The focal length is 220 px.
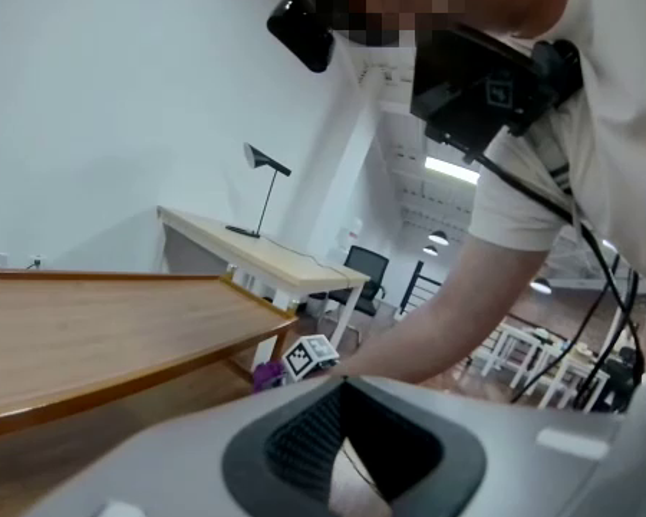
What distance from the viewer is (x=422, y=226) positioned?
4.797 m

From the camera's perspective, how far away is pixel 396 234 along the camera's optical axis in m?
4.972

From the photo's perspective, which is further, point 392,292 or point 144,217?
point 392,292

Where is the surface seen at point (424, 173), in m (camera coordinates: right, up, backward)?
(1.697, 1.463, -3.371)

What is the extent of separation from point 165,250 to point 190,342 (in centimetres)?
106.5

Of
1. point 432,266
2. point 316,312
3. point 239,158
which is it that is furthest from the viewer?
point 432,266

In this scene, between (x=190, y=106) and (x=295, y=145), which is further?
(x=295, y=145)

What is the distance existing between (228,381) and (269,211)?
1.403 m

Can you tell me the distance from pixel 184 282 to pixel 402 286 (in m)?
4.961

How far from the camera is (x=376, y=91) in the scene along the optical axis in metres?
1.936

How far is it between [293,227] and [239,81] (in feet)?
4.004

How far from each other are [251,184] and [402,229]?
422.8 centimetres

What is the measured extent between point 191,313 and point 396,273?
196.81 inches

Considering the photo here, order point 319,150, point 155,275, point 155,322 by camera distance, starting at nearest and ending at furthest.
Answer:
point 155,322 → point 155,275 → point 319,150

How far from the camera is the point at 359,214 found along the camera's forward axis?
10.970ft

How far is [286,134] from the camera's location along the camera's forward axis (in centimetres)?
151.6

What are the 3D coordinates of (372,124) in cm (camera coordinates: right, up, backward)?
(52.8, 145.8, -213.3)

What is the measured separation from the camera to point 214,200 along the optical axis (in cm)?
123.9

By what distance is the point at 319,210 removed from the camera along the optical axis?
1.906 m

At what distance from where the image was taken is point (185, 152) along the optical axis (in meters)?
0.976

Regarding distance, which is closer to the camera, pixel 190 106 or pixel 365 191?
pixel 190 106

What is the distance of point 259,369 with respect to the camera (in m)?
0.482

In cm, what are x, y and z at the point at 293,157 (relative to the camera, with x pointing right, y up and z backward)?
(-23.8, 82.5, -168.3)
